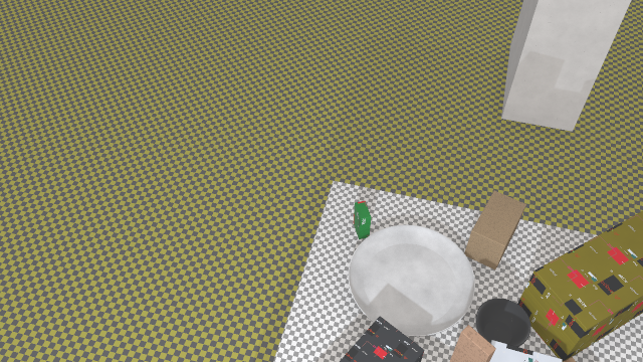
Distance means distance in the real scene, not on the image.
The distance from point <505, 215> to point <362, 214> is 246 mm.
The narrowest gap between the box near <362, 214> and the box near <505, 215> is 171 mm.
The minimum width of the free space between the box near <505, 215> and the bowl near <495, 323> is 79 mm.
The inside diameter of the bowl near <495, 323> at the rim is 83 mm.
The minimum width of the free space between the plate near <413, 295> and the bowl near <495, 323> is 19 mm.
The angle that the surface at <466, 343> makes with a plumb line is 1°.
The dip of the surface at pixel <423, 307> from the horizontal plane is 0°.
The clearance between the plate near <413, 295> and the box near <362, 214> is 8 mm.
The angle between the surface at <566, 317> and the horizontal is 90°.
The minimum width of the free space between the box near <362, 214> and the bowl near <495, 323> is 233 mm.
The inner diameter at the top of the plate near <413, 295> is 212 mm.
